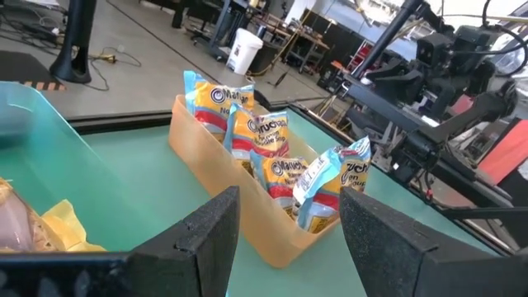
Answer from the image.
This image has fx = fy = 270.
How much should the claw move across and up or down to aim at the tan tray at 248,216? (Unit: cm)
left by 3.0 centimetres, down by 11.0 centimetres
How much reach is still needed along the approach axis to get level with the tan tray at 248,216? (Unit: cm)
15.2 centimetres
